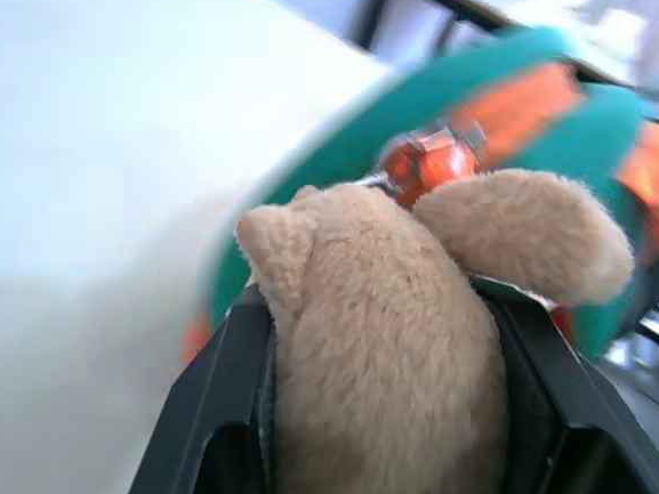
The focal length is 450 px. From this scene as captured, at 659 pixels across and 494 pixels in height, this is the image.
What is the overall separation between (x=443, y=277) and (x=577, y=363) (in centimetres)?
2.3

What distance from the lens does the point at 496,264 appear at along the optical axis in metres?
0.074

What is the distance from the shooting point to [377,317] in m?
0.065

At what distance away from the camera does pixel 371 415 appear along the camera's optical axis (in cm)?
6.1

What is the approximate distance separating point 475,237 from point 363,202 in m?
0.021

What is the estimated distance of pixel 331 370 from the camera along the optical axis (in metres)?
0.064

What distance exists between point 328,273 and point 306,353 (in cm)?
1.3

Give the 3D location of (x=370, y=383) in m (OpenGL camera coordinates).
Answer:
(0.006, -0.019, -0.062)

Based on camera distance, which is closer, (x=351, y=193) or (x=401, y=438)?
(x=401, y=438)

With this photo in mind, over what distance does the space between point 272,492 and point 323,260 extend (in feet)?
0.116

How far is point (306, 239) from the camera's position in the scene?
0.250 ft

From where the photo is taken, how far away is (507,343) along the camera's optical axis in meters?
0.070

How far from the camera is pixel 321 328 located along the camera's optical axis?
0.066 metres

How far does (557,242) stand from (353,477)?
46mm

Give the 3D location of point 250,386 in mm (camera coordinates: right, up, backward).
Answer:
(-11, -20, -63)

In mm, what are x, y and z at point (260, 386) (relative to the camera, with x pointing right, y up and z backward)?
(-10, -20, -64)

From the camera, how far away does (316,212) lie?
8.2 cm

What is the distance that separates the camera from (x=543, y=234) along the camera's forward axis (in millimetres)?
68
